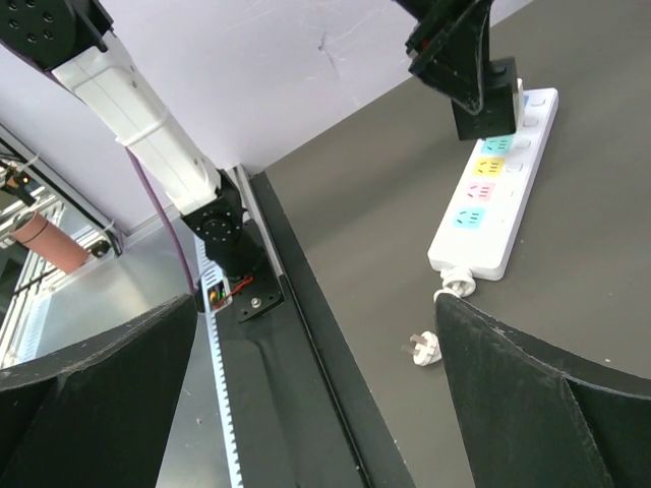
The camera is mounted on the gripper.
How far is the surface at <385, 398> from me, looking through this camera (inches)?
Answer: 15.5 in
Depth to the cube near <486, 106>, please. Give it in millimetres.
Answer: 400 mm
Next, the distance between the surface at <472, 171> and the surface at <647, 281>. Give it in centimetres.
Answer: 21.5 cm
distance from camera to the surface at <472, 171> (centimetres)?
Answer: 49.4 cm
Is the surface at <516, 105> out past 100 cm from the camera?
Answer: No
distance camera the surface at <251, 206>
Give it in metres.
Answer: 0.711 m
